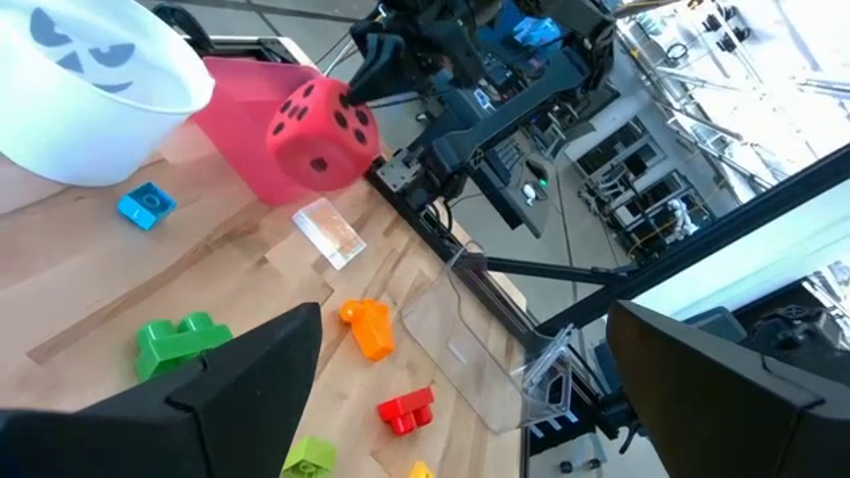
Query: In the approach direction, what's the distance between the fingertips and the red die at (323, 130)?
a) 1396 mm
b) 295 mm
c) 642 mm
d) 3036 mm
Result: b)
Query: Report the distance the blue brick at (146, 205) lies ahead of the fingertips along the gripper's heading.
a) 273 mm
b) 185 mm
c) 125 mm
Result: a)
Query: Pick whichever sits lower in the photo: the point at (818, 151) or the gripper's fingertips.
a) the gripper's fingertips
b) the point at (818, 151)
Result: a)
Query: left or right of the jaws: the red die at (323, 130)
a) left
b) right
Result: a)
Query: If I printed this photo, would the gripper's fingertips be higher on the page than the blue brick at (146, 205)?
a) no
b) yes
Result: a)
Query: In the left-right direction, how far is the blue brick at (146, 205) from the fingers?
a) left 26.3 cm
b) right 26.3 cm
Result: a)
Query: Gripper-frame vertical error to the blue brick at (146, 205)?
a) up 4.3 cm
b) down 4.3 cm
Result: b)
